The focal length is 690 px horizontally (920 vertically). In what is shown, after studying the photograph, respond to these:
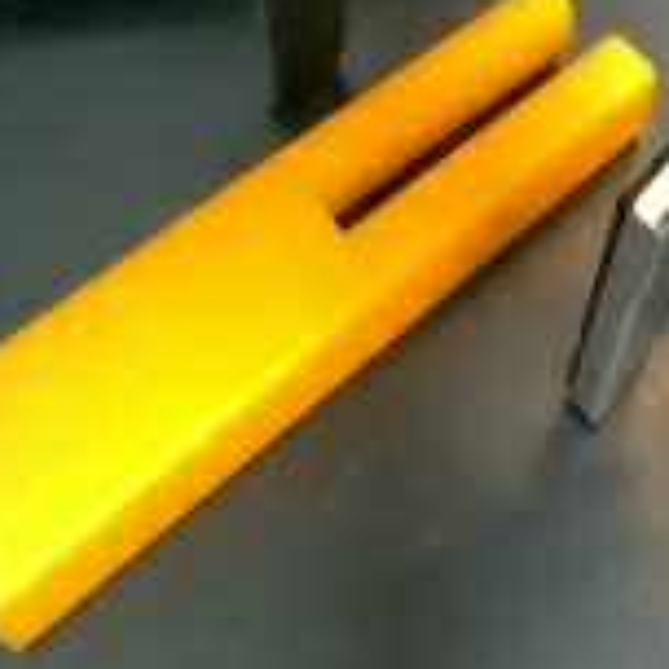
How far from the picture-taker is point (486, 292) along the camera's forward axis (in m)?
0.142

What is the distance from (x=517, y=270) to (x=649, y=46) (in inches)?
2.67

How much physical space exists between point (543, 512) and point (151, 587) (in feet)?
0.227

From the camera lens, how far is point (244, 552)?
0.402 feet

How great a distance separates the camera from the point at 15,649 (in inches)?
4.55

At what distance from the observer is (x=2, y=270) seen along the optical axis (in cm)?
15.6

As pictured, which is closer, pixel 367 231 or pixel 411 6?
pixel 367 231

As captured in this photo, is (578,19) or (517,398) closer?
(517,398)

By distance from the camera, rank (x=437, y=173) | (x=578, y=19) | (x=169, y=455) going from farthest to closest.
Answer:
1. (x=578, y=19)
2. (x=437, y=173)
3. (x=169, y=455)

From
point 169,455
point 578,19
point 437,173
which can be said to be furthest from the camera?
point 578,19

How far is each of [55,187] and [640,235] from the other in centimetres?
12.9

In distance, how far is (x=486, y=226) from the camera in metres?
0.136

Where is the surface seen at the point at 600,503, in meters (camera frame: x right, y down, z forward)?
(0.048, 0.023, 0.120)

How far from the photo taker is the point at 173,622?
0.388ft

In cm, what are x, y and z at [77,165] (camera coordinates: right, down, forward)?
(-6.1, -3.0, 16.9)

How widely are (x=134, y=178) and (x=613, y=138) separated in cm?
10.9

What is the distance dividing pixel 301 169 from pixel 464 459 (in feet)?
0.180

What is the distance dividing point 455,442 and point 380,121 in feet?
0.177

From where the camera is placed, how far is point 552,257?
0.144 m

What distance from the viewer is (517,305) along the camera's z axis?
140 mm

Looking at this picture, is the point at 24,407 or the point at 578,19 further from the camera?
the point at 578,19

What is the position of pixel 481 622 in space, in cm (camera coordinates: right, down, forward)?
(2.5, 3.6, 11.3)

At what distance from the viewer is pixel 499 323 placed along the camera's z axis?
0.138 m
